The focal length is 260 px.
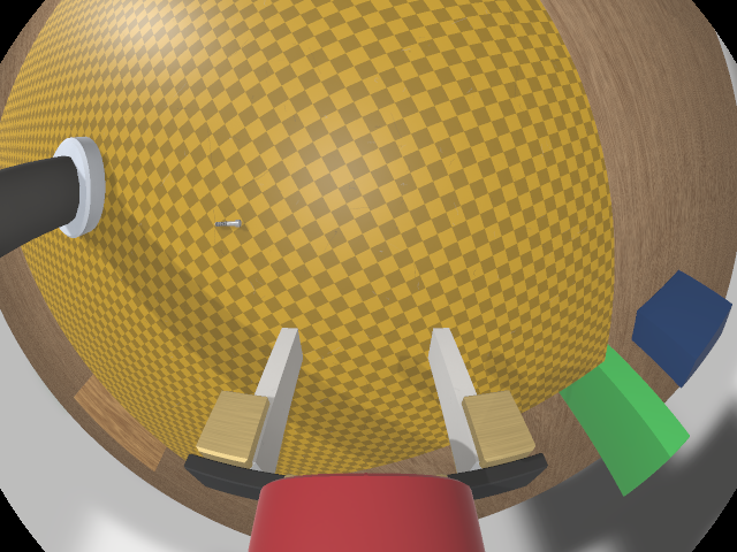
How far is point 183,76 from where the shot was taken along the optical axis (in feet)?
0.357

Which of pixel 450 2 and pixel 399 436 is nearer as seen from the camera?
pixel 450 2

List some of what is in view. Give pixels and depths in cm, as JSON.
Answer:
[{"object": "bolt", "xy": [229, 223], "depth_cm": 14.9}]

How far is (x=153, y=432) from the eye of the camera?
10.46 inches

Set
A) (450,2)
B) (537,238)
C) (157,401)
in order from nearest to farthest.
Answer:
(450,2)
(537,238)
(157,401)

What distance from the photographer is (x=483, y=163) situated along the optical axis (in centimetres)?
14.3

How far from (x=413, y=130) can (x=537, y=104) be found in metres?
0.092

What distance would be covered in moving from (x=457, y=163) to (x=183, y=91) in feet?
0.609

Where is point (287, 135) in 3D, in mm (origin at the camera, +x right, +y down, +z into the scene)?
(-47, -82, 134)

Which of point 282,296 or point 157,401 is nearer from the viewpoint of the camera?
point 282,296

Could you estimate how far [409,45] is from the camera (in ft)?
0.370

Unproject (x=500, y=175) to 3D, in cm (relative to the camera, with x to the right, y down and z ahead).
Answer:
(8.4, -6.4, 14.6)

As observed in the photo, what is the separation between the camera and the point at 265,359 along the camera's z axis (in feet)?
0.647

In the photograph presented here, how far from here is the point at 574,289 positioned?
183 millimetres

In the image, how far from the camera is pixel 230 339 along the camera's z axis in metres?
0.189

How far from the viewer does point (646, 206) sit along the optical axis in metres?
0.743

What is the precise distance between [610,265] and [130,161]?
415 mm

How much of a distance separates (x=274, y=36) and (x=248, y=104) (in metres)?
0.048
